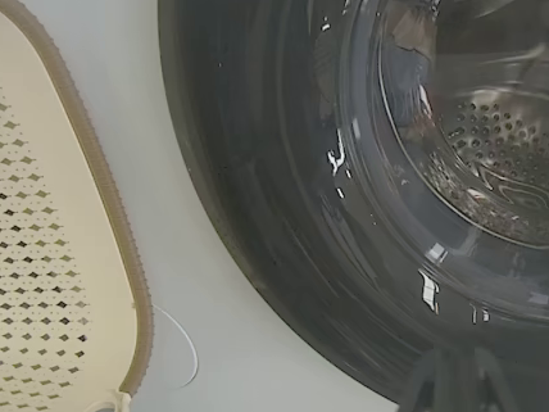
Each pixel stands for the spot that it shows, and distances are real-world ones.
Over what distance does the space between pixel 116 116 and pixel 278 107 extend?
0.138 meters

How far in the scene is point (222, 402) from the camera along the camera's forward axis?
0.580m

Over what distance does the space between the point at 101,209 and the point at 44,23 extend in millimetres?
124

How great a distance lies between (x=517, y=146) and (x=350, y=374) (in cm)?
19.7

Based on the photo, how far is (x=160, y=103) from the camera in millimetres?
458

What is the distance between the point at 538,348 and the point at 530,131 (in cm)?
14.7

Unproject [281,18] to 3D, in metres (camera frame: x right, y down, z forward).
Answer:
(0.005, -0.102, 0.365)

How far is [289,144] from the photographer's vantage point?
0.397 m

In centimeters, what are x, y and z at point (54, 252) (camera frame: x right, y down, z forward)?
(-14.9, 3.5, 50.8)

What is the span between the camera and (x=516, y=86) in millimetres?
386

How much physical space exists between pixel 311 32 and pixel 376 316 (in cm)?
18.5

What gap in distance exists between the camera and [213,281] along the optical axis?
51.7 cm

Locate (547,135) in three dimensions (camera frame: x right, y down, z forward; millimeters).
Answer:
(176, -48, 390)

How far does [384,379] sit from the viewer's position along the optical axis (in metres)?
0.433

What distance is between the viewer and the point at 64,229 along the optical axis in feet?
1.642

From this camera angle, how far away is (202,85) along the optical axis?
1.292 feet

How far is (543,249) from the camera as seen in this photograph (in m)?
0.409

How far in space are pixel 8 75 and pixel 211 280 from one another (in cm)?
18.7
